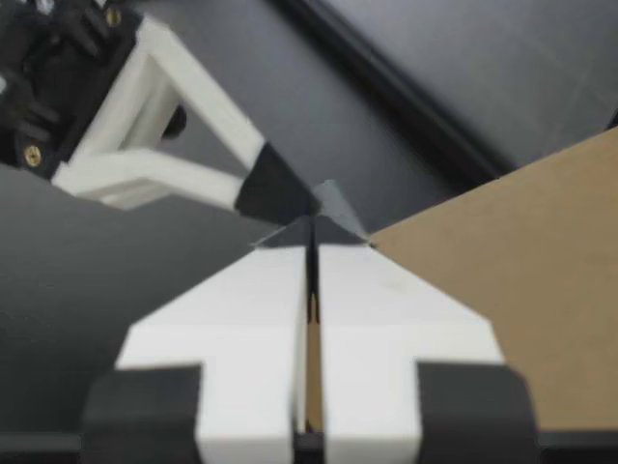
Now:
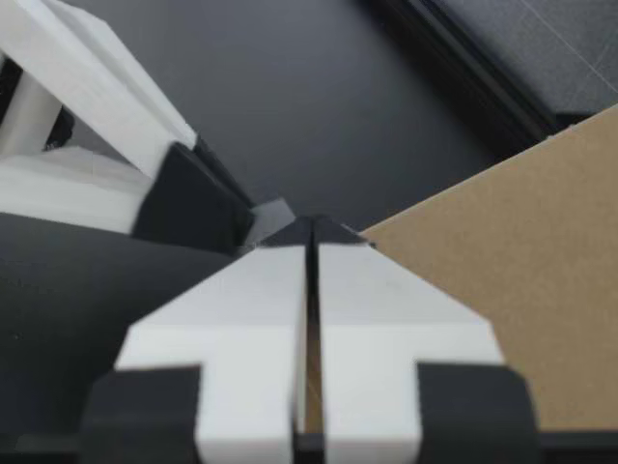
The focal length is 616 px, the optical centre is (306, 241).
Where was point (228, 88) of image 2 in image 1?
hidden
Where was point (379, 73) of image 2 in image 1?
[386, 150]
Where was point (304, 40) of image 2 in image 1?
[325, 125]
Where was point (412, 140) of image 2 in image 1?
[415, 201]
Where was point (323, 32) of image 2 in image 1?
[340, 119]
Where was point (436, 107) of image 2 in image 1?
[434, 176]
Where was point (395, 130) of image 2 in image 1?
[401, 193]
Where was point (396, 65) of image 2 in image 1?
[400, 144]
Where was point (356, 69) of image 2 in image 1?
[368, 147]
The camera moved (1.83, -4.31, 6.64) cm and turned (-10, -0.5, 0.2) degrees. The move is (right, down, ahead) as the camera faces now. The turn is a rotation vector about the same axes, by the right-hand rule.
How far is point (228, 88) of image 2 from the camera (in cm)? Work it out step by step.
In image 1: hidden, so can't triangulate
Estimated depth ≈ 34.0 cm
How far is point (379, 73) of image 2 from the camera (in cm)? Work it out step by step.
In image 1: (386, 150)
Lens distortion: small
Corrected for the turn = (386, 150) rotated by (10, 0.5, -0.2) degrees = (394, 36)
Shift in y = 36 - 73 = -37 px
Pixels from centre = 36 - 241 = -205 px
Depth = (focal length × move down - pixels from centre × move ahead) / shift = (616 × (-4.31) - (-205) × 6.64) / (-37) = (-2654.96 - (-1361.2)) / (-37) = -1293.76 / (-37) = 35.0 cm
